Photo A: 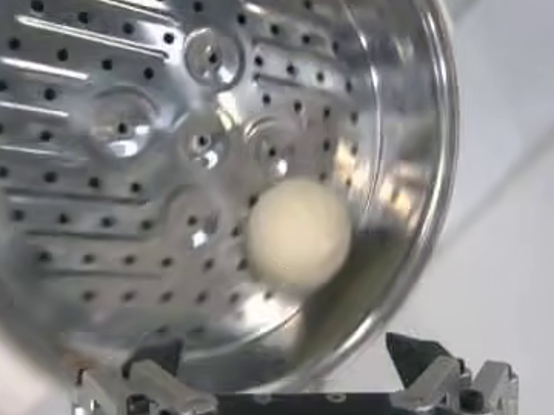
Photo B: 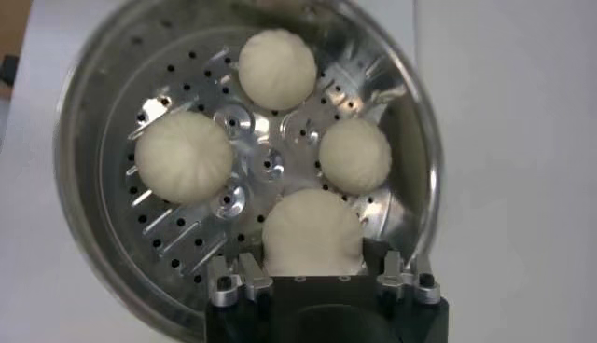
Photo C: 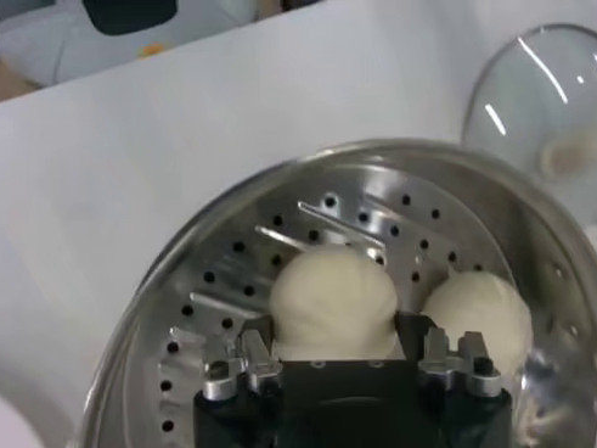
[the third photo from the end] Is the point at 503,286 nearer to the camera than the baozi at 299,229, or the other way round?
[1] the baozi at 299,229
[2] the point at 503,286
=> [1] the baozi at 299,229
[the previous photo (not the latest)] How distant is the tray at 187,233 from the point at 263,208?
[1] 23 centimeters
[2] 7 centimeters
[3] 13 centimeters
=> [2] 7 centimeters
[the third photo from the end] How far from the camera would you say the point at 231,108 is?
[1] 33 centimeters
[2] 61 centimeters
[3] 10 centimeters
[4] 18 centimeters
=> [1] 33 centimeters
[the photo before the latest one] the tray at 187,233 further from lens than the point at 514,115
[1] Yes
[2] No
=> [2] No
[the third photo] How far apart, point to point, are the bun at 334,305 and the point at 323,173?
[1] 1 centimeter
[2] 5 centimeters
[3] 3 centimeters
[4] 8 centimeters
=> [4] 8 centimeters
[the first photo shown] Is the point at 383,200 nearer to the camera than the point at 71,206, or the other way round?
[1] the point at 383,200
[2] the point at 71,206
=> [2] the point at 71,206
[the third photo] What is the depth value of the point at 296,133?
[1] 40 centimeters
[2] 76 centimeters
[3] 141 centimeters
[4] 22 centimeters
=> [1] 40 centimeters
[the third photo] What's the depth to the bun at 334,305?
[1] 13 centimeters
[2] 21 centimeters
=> [2] 21 centimeters
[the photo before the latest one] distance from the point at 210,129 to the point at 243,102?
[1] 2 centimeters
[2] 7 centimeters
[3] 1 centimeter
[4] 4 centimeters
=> [2] 7 centimeters
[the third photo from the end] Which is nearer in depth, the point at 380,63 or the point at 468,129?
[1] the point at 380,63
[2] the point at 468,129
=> [1] the point at 380,63
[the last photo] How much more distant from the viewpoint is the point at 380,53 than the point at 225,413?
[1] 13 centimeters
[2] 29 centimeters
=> [2] 29 centimeters
